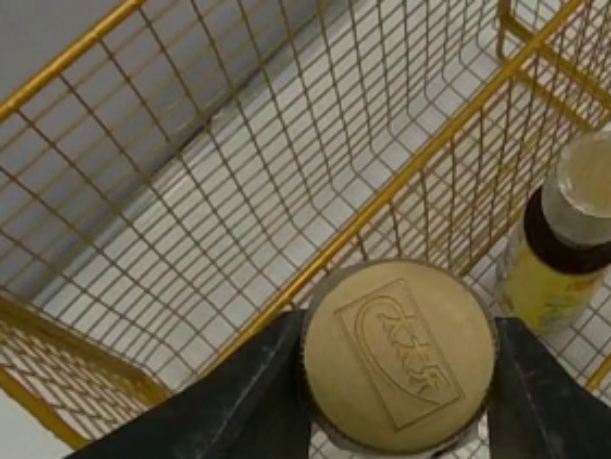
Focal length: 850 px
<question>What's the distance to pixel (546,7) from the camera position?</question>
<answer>Roughly 482 mm.</answer>
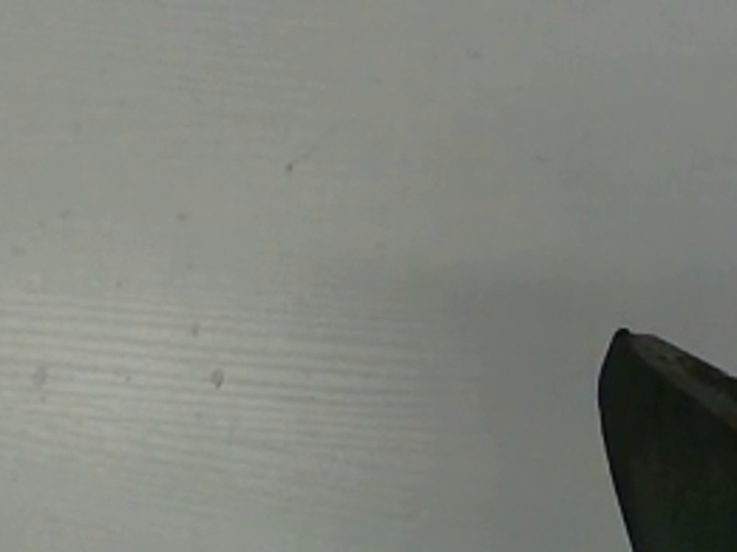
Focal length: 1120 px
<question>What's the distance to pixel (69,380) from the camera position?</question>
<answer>Roughly 324 mm.</answer>
